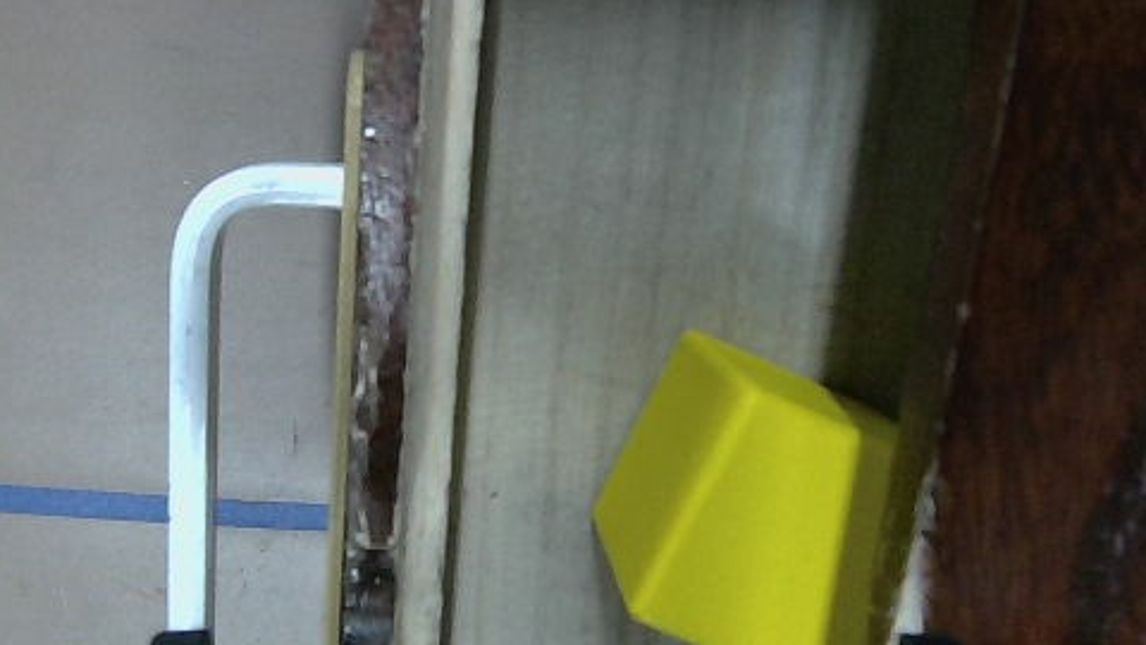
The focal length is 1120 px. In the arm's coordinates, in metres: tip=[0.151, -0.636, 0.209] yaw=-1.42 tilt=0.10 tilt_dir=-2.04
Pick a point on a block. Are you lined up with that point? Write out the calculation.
Block: pixel (736, 517)
Where the gripper would land: (481, 373)
Gap right in the image: about 0.041 m
Gap up in the image: about -0.011 m
Image right, in the arm's axes = (cos(yaw), sin(yaw)) = (cos(-1.42), sin(-1.42)) = (0.150, -0.989)
Image up, in the arm's axes = (-sin(yaw), cos(yaw)) = (0.989, 0.150)
Move = gap right * image right + gap up * image up = 0.041 * (0.150, -0.989) + (-0.011) * (0.989, 0.150) = (-0.005, -0.042) m
New position = tip + move = (0.151, -0.636) + (-0.005, -0.042) = (0.146, -0.678) m
Length of the move = sqrt((-0.005)^2 + (-0.042)^2) = 0.042 m
Lined up (within 0.02 m)? 0.042 >= 0.02, so no
